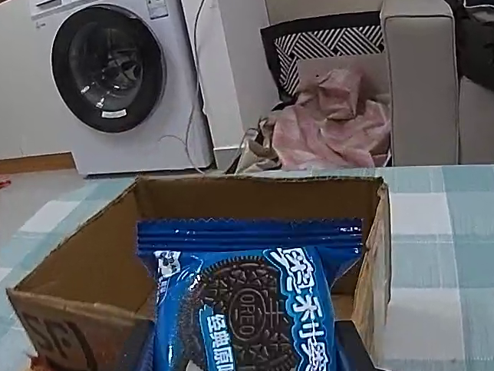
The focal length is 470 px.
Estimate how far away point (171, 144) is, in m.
1.847
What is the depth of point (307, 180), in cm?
32.2
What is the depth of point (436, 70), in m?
1.154
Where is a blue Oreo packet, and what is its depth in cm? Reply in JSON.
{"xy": [244, 333], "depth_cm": 10.4}
